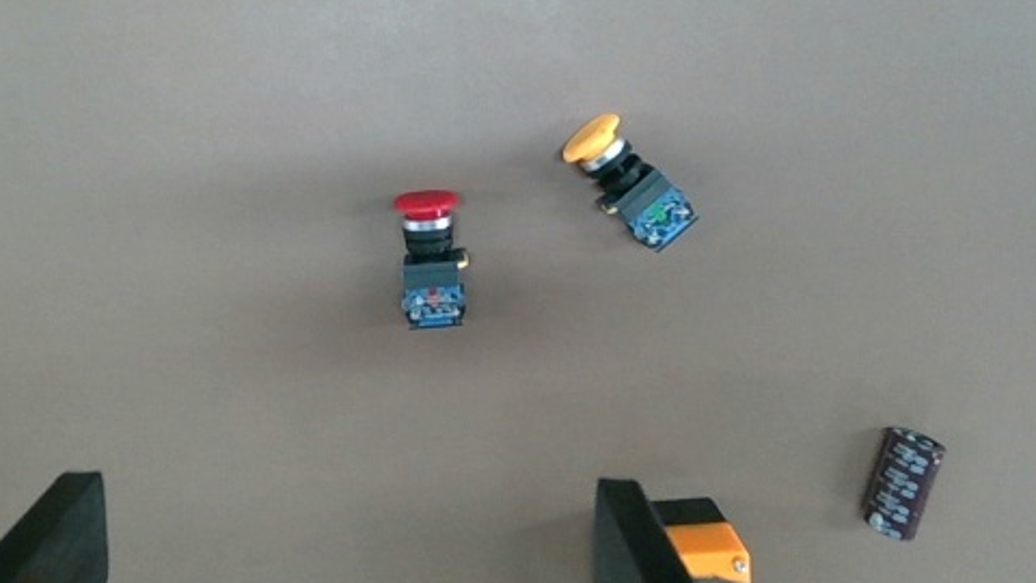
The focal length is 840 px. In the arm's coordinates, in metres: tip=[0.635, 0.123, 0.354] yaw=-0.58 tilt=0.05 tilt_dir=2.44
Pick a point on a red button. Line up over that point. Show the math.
Red button: pixel (424, 204)
Spot straight below the gripper: (419, 235)
Error right in the picture ≈ 0.003 m
Error up in the picture ≈ 0.019 m
Picture right, in the arm's axes = (cos(yaw), sin(yaw)) = (cos(-0.58), sin(-0.58)) = (0.836, -0.548)
Picture up, in the arm's axes = (-sin(yaw), cos(yaw)) = (0.548, 0.836)
Move = error right × picture right + error up × picture up = 0.003 × (0.836, -0.548) + 0.019 × (0.548, 0.836) = (0.013, 0.014) m
New position = tip + move = (0.635, 0.123) + (0.013, 0.014) = (0.648, 0.137) m
Length of the move = √(0.013² + 0.014²) = 0.019 m
Lined up before moving (within 0.02 m)? 0.019 < 0.02, so yes
